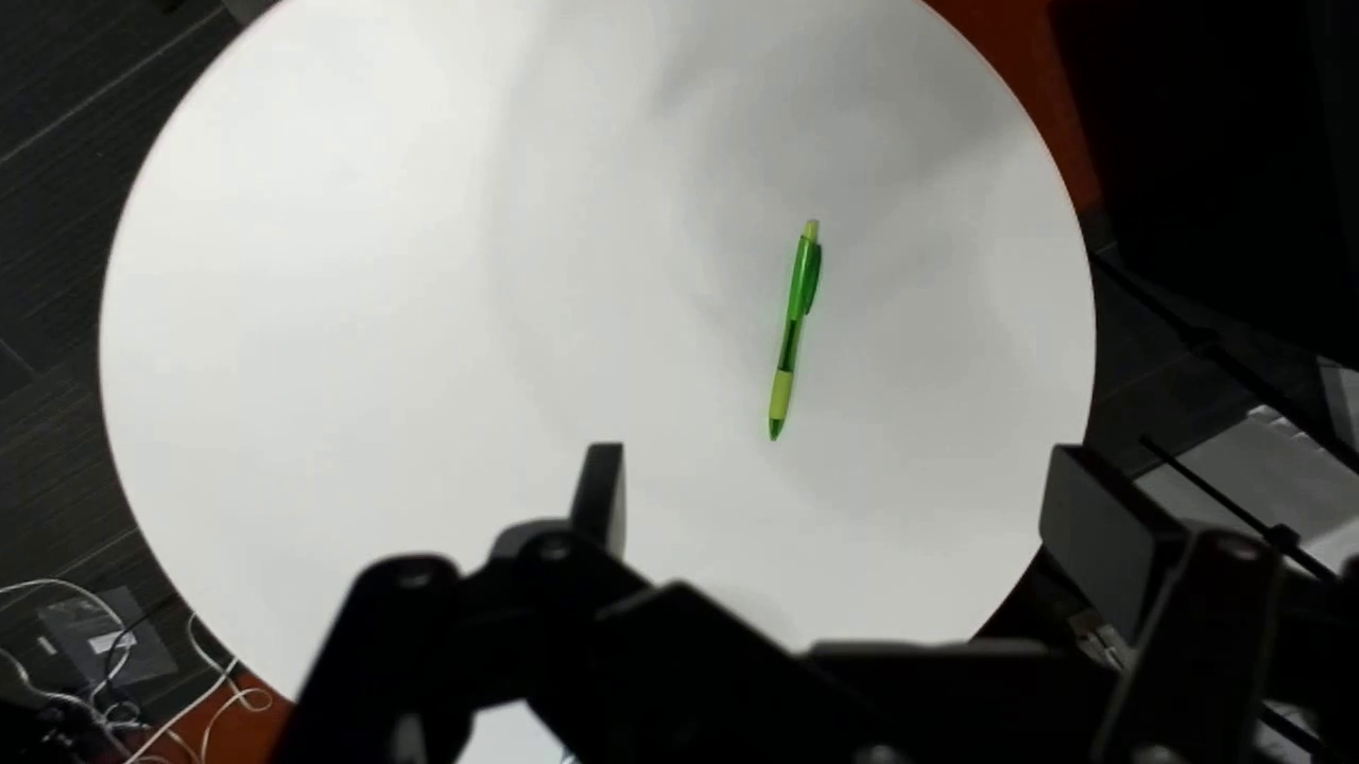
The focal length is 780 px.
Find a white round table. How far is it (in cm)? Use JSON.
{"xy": [350, 318], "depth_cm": 43.4}
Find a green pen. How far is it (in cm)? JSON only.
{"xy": [793, 329], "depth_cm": 45.6}
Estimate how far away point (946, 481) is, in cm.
52.2
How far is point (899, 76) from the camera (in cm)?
40.9
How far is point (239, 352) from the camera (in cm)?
43.5
